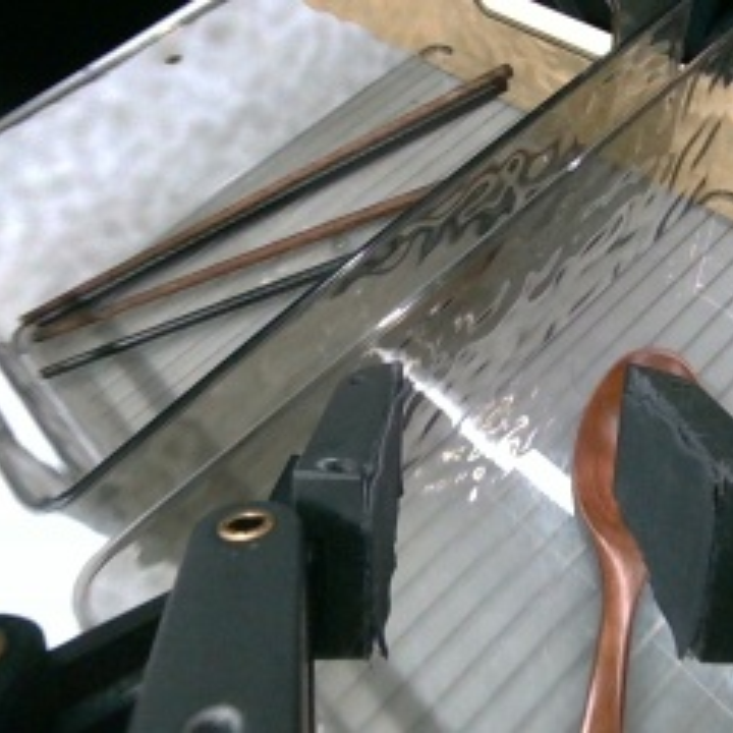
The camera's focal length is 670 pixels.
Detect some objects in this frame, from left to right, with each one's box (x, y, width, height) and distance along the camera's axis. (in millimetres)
wooden chopstick: [31, 186, 400, 156]; 286 mm
wooden chopstick: [40, 257, 308, 122]; 274 mm
brown wooden spoon: [574, 348, 122, 385]; 192 mm

